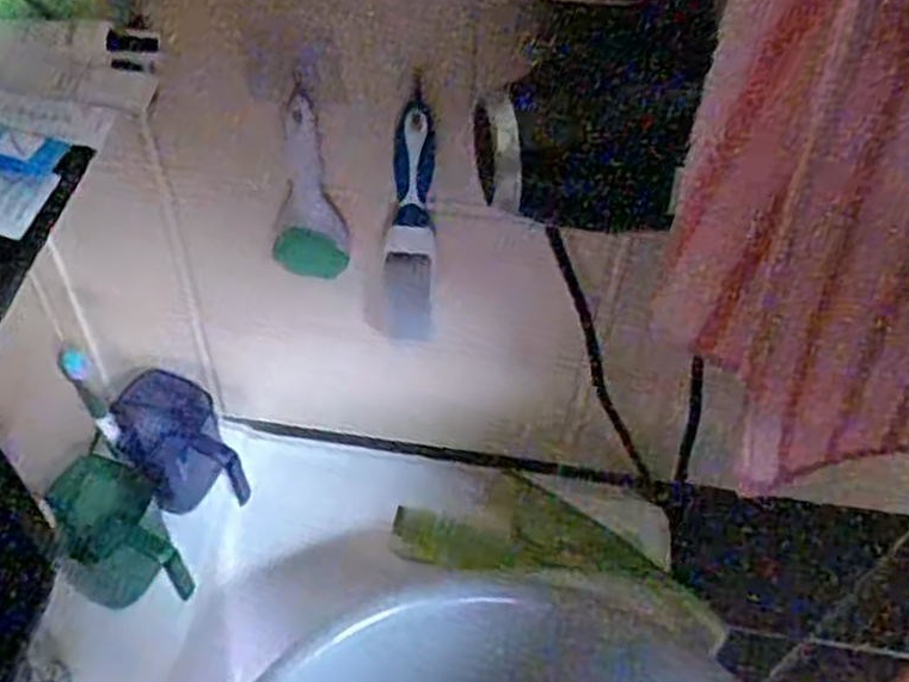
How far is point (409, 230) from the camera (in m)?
0.57
